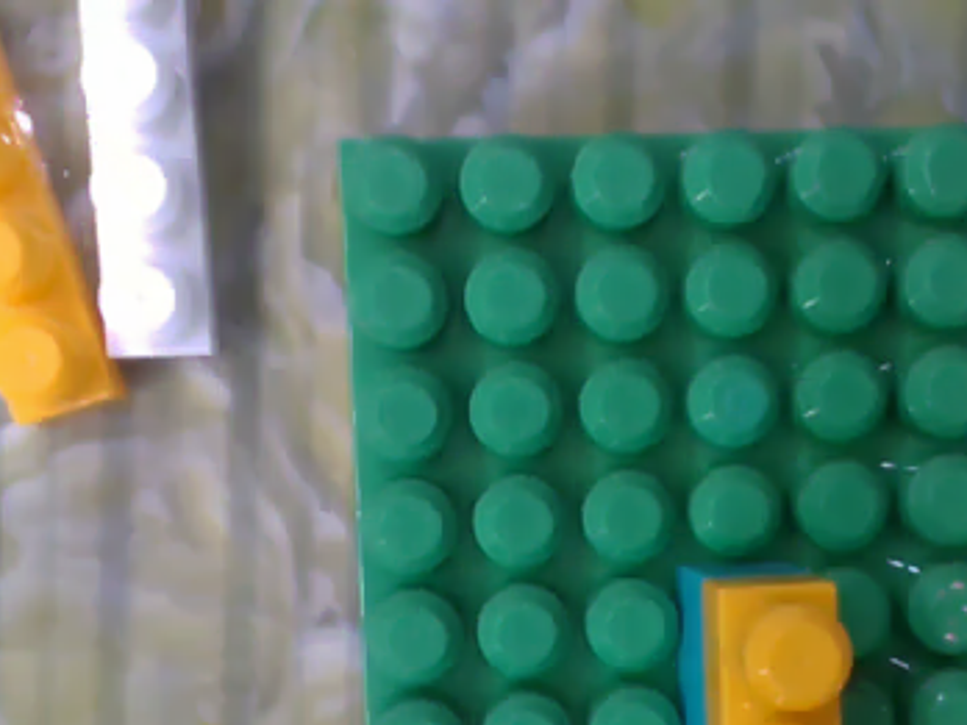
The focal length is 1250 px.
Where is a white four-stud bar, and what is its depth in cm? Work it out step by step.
Position in the image: (143, 170)
Edge pixels: (89, 182), (197, 173)
Apparent span = sqrt((197 - 89)^2 + (182 - 173)^2) = 108 px
Actual span ≈ 3.1 cm
Depth = focal length * actual span / apparent span = 1250 * 3.1 / 108 = 35.9 cm
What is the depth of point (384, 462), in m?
0.36
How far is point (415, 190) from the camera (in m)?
0.34
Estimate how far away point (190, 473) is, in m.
0.41
